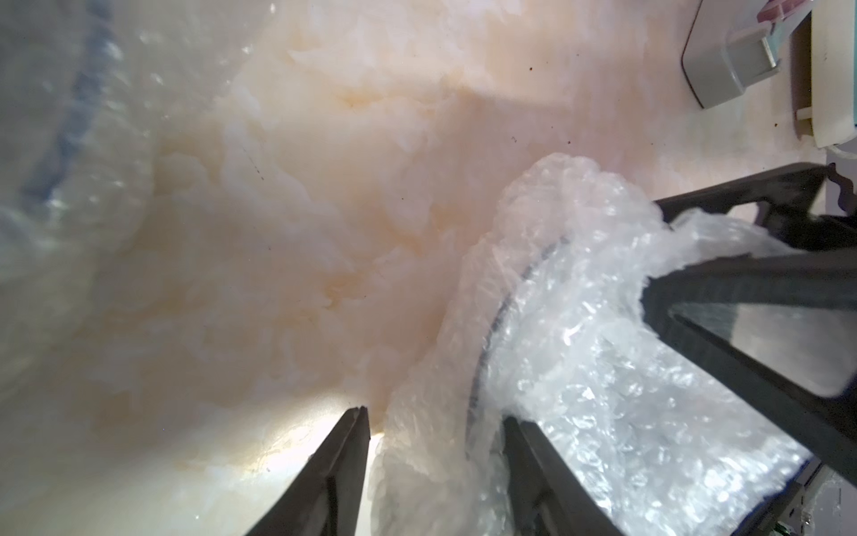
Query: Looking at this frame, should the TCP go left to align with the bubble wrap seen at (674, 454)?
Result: no
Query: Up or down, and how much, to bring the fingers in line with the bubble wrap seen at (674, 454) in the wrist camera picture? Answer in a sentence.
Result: To bring the jaws onto the bubble wrap seen at (674, 454) vertically in the wrist view, the gripper should travel 2.3 cm down.
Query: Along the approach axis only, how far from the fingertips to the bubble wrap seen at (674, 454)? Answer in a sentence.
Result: The gripper's remaining advance to be level with the bubble wrap seen at (674, 454) is 0.6 cm.
